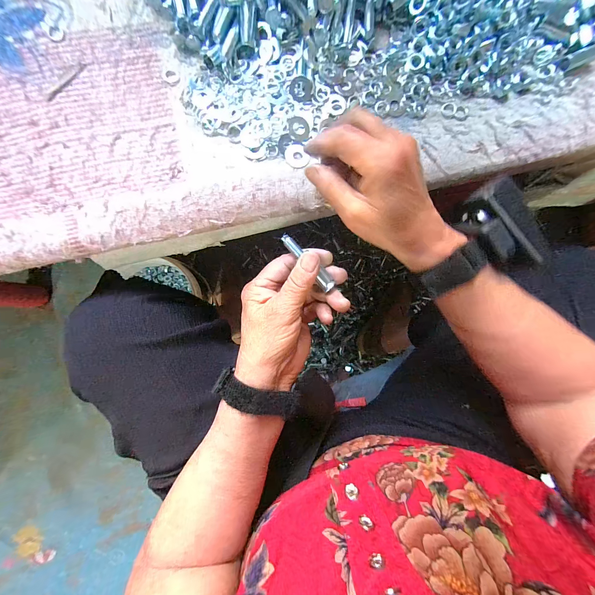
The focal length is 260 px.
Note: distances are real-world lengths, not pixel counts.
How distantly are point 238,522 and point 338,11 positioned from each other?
472mm

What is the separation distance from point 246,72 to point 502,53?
252 millimetres

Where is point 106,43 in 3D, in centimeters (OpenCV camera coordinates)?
(-18.0, -23.9, 24.2)

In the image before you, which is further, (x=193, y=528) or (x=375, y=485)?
(x=375, y=485)

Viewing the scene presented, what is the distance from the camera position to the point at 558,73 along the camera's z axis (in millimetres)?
261

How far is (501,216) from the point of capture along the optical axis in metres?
0.19

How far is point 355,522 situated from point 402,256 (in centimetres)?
22.3

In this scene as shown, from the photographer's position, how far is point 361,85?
254 millimetres

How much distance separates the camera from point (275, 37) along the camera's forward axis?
246 mm

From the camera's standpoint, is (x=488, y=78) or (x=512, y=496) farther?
(x=488, y=78)

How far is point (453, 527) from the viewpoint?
7.42 inches

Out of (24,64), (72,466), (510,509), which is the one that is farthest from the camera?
(72,466)

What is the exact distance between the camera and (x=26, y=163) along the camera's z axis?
0.23 meters

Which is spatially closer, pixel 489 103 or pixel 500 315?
pixel 500 315

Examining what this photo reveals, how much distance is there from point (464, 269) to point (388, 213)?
7.4cm

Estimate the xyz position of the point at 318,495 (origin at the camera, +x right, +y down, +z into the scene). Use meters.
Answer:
(0.019, 0.183, 0.237)

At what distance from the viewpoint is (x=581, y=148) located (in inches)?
10.29

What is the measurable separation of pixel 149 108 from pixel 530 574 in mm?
443

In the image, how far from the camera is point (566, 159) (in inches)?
10.44

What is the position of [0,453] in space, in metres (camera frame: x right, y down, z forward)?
(-0.756, 0.397, 0.654)

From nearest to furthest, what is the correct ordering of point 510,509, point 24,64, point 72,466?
point 510,509, point 24,64, point 72,466

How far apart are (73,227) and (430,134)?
1.119 feet

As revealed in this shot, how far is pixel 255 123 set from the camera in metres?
0.24
